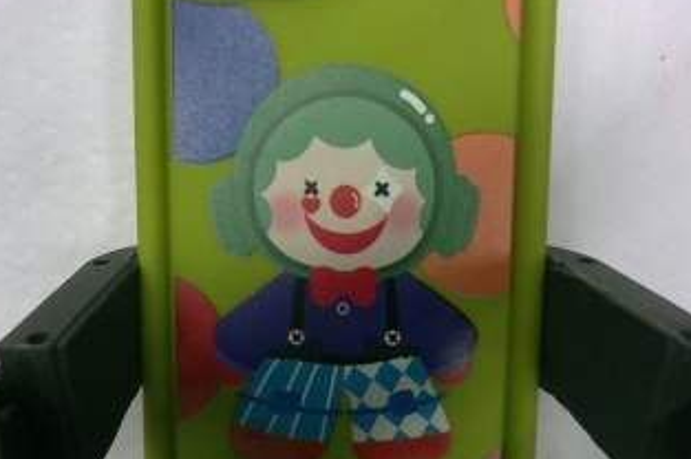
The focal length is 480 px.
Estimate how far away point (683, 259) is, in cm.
10.2
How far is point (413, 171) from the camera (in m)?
0.08
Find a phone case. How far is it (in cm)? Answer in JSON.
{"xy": [343, 89], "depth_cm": 7.9}
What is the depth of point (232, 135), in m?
0.08
